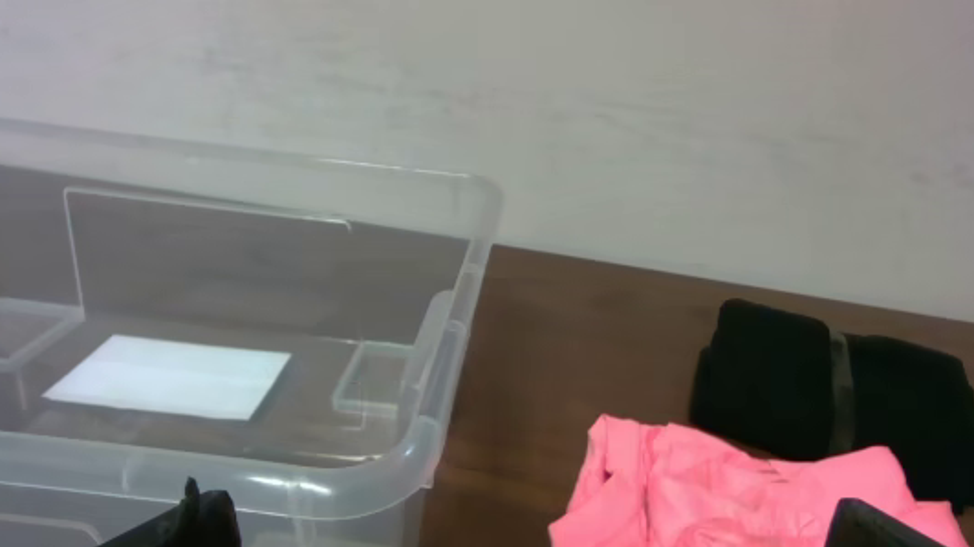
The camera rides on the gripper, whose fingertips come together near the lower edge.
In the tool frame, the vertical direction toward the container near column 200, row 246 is down.
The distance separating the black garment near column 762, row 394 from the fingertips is 325mm.
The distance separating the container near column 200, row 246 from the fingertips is 377mm.
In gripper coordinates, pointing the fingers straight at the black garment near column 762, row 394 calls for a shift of 148mm to the right and 128mm down.
